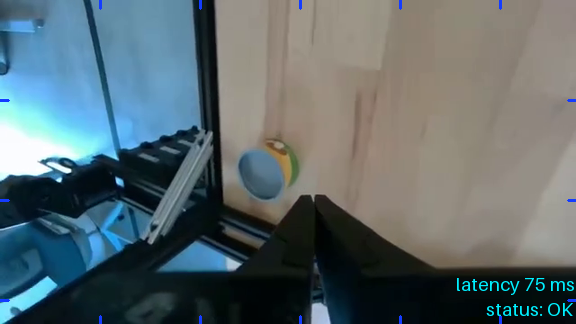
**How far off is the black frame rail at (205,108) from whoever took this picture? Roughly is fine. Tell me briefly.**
0.38 m from the camera.

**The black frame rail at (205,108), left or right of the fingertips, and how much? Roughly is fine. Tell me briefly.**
0.12 m left, roughly.

